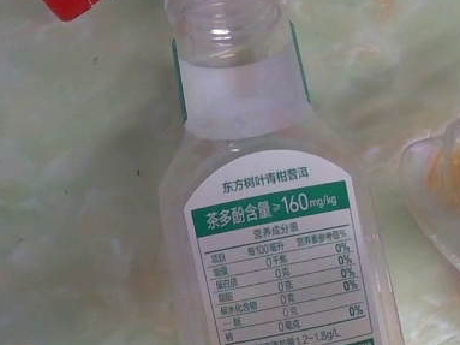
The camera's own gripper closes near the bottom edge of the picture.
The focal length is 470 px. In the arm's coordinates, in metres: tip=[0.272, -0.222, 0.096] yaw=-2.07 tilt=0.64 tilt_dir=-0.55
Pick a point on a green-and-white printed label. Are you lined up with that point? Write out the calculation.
Green-and-white printed label: pixel (279, 249)
Going straight down, the gripper lands at: (267, 328)
Offset right in the image: about 0.002 m
Offset up in the image: about 0.019 m
Image right, in the arm's axes = (cos(yaw), sin(yaw)) = (cos(-2.07), sin(-2.07)) = (-0.479, -0.878)
Image up, in the arm's axes = (-sin(yaw), cos(yaw)) = (0.878, -0.479)
Move = offset right * image right + offset up * image up = 0.002 * (-0.479, -0.878) + 0.019 * (0.878, -0.479) = (0.016, -0.011) m
Target = tip + move = (0.272, -0.222) + (0.016, -0.011) = (0.288, -0.233) m
Distance to move = sqrt(0.016^2 + (-0.011)^2) = 0.019 m
Lined up (within 0.02 m)? 0.019 < 0.02, so yes
